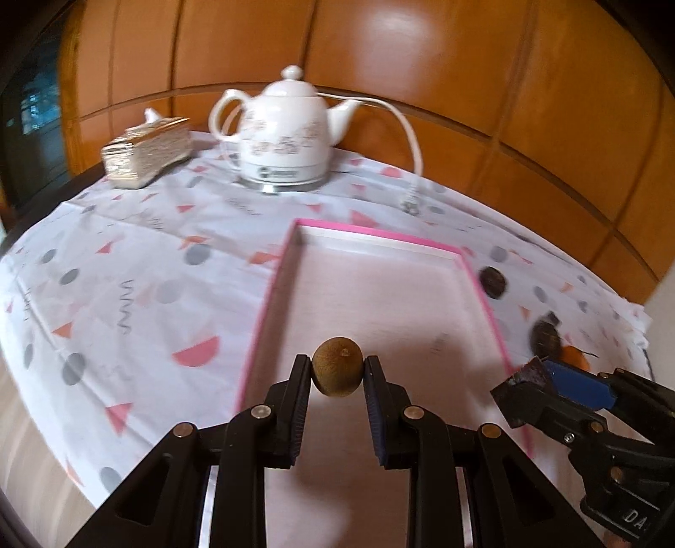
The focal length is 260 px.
The camera is separated from point (x=496, y=296) by 27.3 cm.
From the viewpoint of this photo, point (x=476, y=339) is 21.3 cm away.
Taking depth into account, point (x=511, y=165) and point (x=496, y=296) are 30.7 cm apart.
Looking at point (x=511, y=165) and point (x=419, y=328), the camera sits closer to point (x=419, y=328).
Looking through the camera, point (x=436, y=322) is about 22.3 cm away.
The distance between the camera and point (x=260, y=271) comes out to 23.6 cm.
The camera is separated from point (x=119, y=319) by 16.8 cm.
